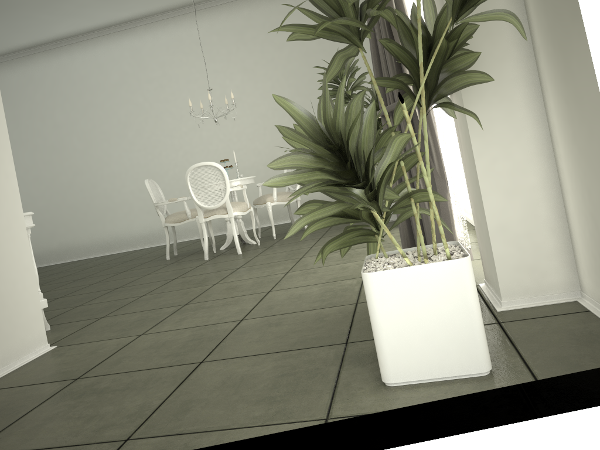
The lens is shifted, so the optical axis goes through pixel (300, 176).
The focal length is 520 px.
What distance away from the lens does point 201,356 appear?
224 centimetres

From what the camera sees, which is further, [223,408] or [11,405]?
[11,405]

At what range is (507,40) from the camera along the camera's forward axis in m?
2.07

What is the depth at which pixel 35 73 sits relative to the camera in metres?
9.58

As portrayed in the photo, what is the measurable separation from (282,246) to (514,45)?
3.92 m

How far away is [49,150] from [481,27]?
921 cm

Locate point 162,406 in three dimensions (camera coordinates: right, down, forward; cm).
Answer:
(-47, 79, 176)

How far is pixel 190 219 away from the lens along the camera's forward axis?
6.44 m

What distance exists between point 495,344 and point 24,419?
1.71 metres

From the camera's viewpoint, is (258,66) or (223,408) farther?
(258,66)

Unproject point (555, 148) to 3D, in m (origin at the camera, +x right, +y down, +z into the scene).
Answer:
(1.00, -0.11, 2.01)

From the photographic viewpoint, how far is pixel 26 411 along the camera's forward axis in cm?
197

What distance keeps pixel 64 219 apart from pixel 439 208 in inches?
342

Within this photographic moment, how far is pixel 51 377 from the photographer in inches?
92.8

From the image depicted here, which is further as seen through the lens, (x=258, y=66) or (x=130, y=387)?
(x=258, y=66)

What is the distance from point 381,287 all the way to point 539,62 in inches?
44.5

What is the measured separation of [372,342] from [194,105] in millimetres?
7594

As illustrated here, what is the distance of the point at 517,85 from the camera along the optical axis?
207 cm

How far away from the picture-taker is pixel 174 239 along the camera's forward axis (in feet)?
22.6

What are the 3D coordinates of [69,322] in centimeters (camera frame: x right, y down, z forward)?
(-161, 102, 361)

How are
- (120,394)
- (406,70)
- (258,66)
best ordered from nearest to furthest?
(120,394) → (406,70) → (258,66)

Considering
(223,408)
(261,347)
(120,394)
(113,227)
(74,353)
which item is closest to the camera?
(223,408)

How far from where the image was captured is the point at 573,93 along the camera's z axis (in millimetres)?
1715
